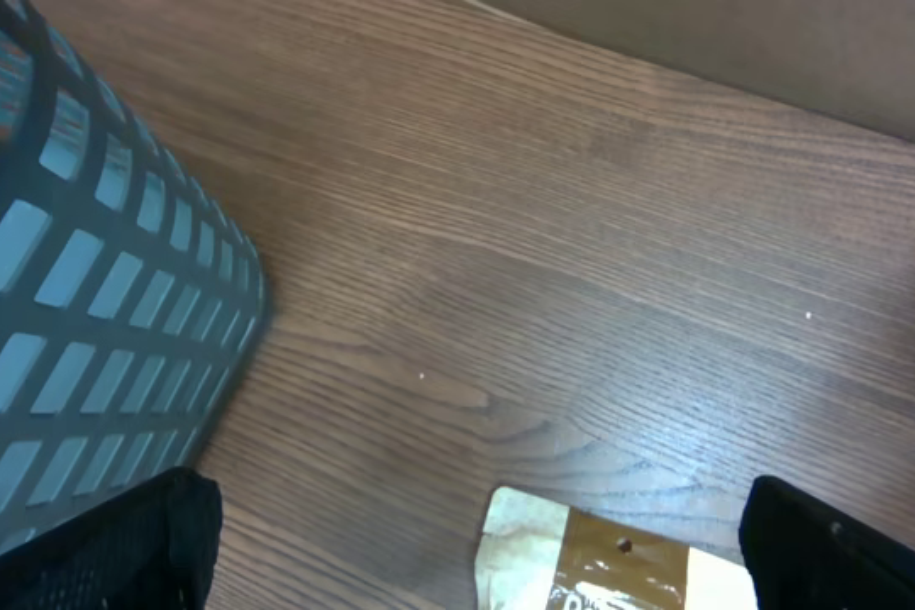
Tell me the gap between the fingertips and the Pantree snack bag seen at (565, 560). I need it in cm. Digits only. 22.9
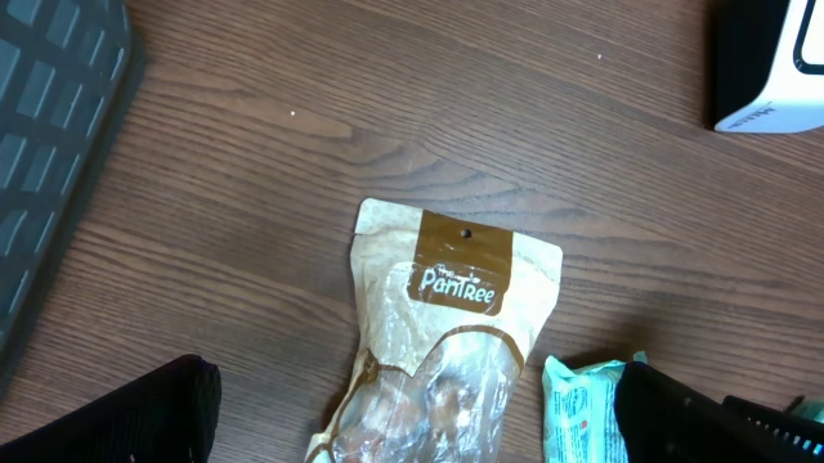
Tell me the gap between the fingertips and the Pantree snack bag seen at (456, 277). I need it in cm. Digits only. 18.9
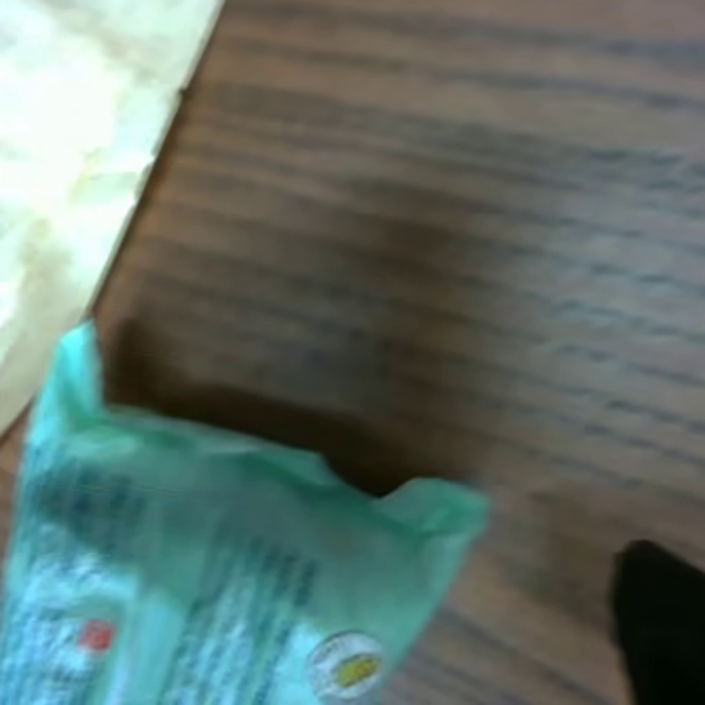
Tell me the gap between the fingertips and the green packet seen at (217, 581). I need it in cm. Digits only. 2.0
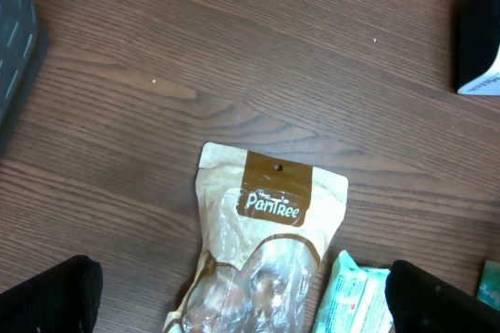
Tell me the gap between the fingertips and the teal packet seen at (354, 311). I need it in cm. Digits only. 24.5
